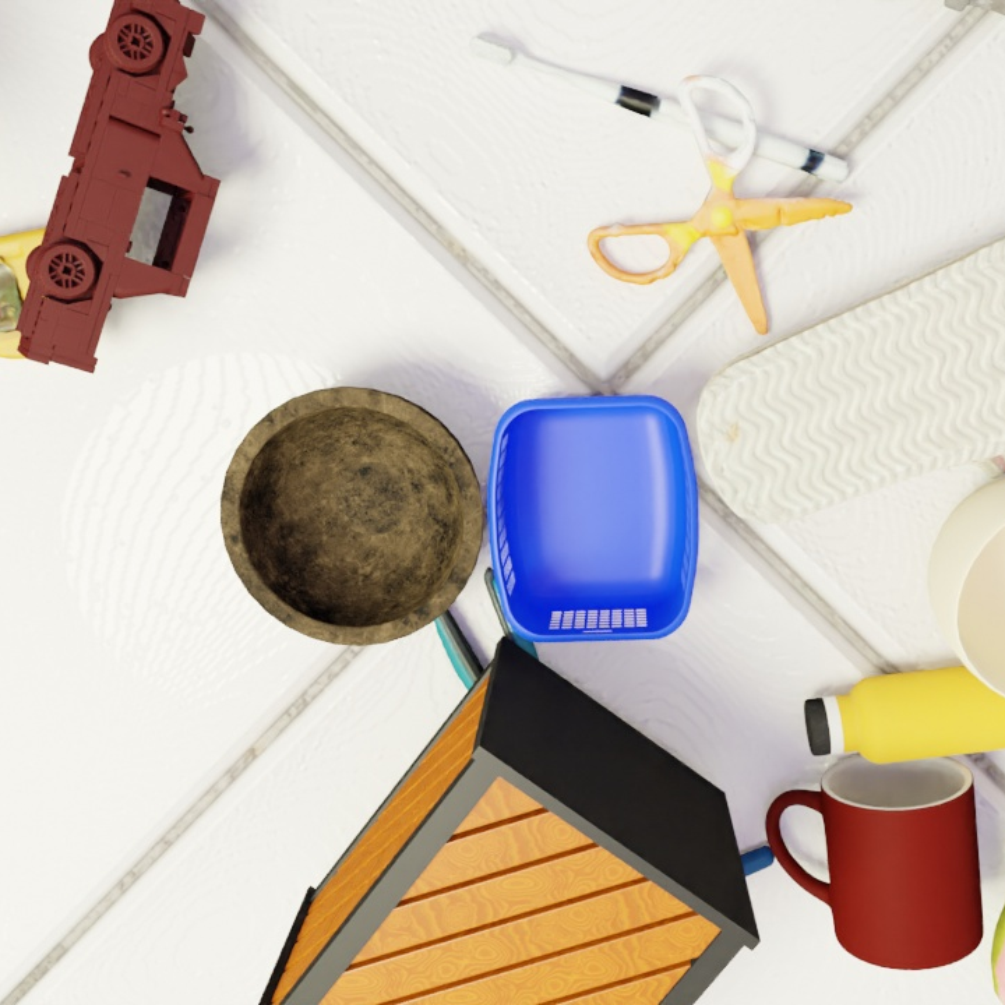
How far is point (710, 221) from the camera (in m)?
0.593
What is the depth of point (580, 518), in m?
0.581
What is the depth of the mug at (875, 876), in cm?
63.9
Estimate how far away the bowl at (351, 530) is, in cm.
61.4
